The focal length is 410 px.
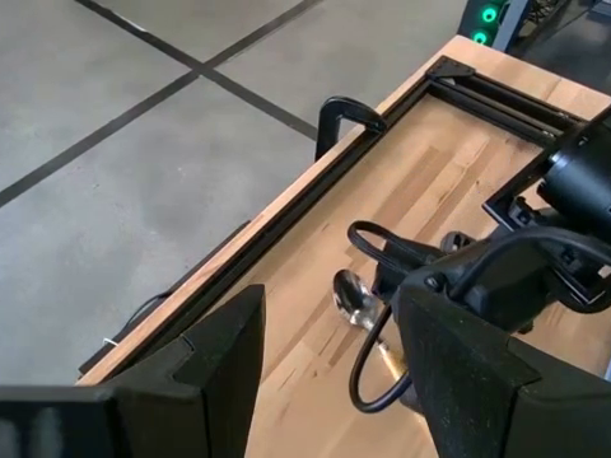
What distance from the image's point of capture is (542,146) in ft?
1.958

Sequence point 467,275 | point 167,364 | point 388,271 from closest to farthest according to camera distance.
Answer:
point 167,364 → point 467,275 → point 388,271

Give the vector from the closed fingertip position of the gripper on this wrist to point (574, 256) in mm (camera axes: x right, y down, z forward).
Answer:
(137, -5, 114)

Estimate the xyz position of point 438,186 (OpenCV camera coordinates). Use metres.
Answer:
(0.178, -0.057, 0.554)

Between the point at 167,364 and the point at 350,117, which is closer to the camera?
the point at 167,364

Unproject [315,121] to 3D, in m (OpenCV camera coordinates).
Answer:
(0.043, -0.493, 1.897)

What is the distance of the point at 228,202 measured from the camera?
161.3cm

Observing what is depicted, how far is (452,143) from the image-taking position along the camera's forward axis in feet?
1.972

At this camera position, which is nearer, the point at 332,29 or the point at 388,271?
the point at 388,271

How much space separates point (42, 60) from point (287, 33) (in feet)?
4.255

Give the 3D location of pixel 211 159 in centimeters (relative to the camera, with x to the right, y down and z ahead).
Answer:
(-39.6, -29.3, 174.0)

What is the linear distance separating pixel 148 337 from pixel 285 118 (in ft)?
5.286

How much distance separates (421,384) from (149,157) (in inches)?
71.60

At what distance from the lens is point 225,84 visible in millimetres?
2034

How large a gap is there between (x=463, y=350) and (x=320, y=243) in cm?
42.4

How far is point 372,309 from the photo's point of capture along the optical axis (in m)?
0.445

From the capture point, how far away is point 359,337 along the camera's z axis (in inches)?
17.03

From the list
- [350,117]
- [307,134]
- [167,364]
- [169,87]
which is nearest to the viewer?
[167,364]

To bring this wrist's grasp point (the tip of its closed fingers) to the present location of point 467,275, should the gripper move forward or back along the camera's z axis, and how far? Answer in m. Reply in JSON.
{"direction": "forward", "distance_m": 0.104}

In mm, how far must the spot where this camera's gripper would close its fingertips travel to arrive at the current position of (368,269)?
377

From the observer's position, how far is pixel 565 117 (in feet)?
2.002

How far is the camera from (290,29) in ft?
7.652

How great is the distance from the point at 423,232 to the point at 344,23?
2.234 meters

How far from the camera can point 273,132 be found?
184.3 centimetres

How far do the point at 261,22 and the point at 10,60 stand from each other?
1342 mm

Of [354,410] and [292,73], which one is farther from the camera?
[292,73]

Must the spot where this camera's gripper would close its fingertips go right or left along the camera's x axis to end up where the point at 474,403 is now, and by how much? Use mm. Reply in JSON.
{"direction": "right", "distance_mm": 20}
